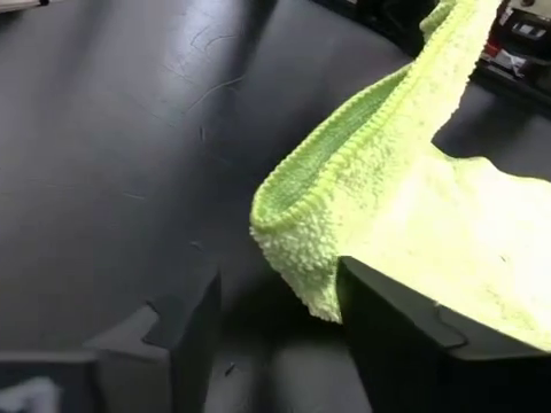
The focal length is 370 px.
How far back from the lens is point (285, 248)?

10.5 cm

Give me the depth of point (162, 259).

12.9 cm

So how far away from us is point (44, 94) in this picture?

16.8 cm

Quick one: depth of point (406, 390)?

7.1 cm

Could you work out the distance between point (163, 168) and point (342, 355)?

10.5 cm

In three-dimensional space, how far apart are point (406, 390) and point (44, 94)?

18.7 cm

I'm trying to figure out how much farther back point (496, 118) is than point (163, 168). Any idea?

21.0 cm

